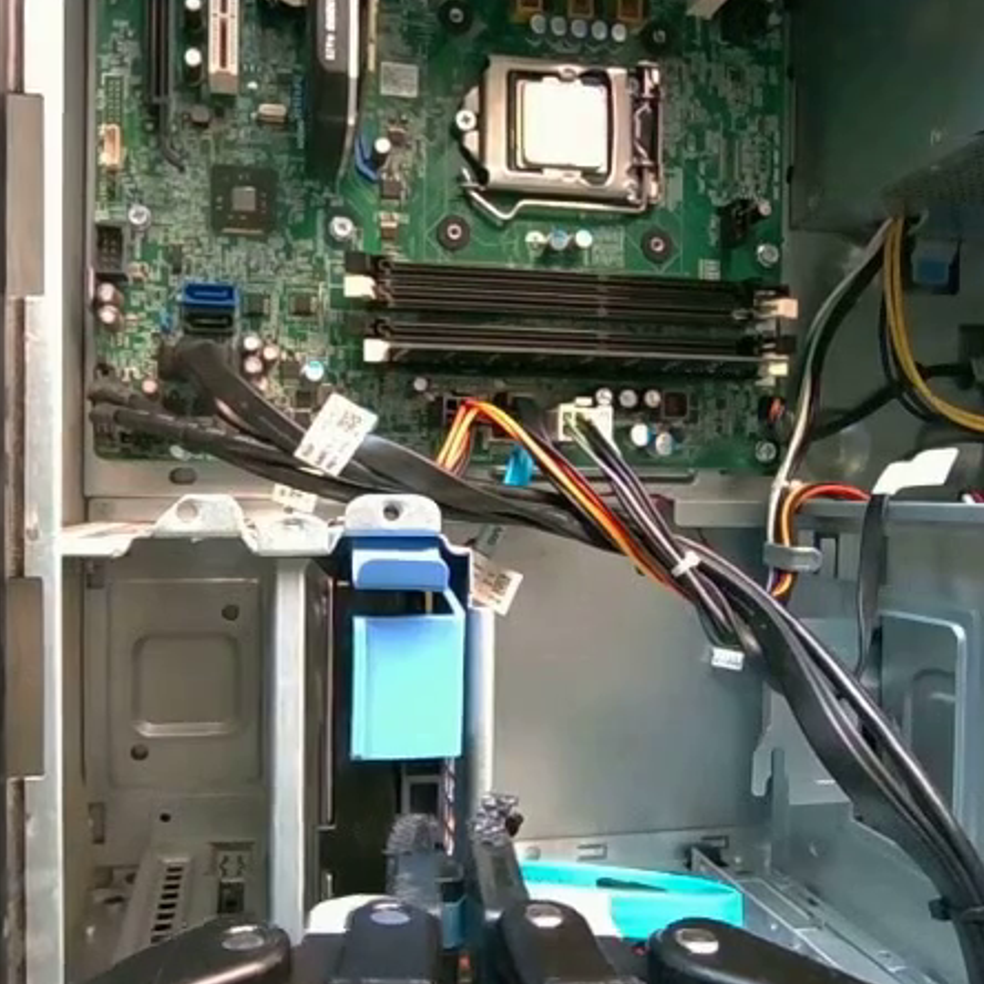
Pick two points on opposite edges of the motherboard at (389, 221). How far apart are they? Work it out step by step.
Actual size ≈ 24.2 cm
Endpoints: (94, 221), (781, 221)
Size in the image = 781 - 94 = 687 px
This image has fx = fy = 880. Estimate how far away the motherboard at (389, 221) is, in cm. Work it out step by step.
Distance = focal length · actual size / size in the image = 880 · 24.2 / 687 = 31.0 cm
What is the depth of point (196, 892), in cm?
26.7
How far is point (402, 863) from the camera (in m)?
0.157
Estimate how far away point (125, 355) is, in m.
0.281
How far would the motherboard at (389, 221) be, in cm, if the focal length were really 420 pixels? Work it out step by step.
Distance = focal length · actual size / size in the image = 420 · 24.2 / 687 = 14.8 cm
